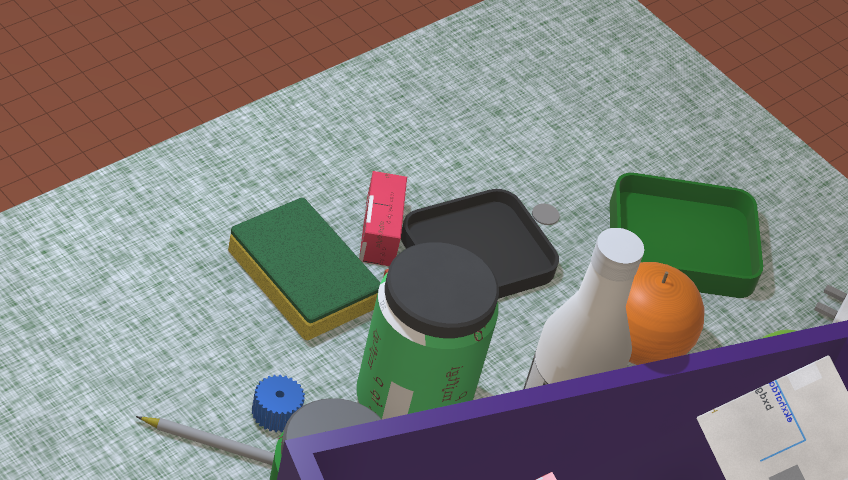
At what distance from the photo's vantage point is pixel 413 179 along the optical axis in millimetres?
1637

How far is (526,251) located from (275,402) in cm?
26.5

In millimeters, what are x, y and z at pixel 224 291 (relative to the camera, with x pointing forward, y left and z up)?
(1525, 146, -38)

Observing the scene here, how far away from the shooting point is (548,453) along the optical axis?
52.32 inches

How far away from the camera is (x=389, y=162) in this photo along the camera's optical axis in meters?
1.645

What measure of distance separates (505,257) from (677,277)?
0.476 ft

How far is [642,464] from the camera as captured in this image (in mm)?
1386

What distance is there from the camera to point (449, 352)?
1385 millimetres

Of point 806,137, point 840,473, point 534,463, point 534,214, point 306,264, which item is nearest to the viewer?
point 840,473

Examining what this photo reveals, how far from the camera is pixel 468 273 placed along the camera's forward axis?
1404 millimetres

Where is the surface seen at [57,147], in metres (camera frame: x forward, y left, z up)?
(2.840, 0.499, 0.126)

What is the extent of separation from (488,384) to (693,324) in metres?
0.154

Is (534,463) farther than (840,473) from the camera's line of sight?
Yes

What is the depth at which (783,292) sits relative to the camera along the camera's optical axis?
1.621 metres

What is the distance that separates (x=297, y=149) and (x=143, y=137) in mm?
1278

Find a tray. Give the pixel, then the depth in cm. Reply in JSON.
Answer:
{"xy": [693, 230], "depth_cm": 164.7}

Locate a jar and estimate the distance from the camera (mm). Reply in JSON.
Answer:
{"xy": [428, 331], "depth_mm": 1375}

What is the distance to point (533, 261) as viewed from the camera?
159.4cm

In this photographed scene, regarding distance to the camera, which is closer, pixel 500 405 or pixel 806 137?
pixel 500 405
